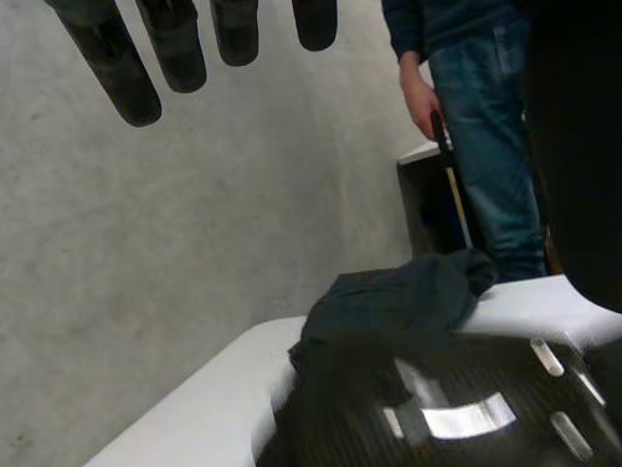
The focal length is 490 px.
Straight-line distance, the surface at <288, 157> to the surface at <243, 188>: 20.0 centimeters.
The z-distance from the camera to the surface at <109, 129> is 77.1 centimeters.
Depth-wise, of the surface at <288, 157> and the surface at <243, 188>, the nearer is the surface at <243, 188>.
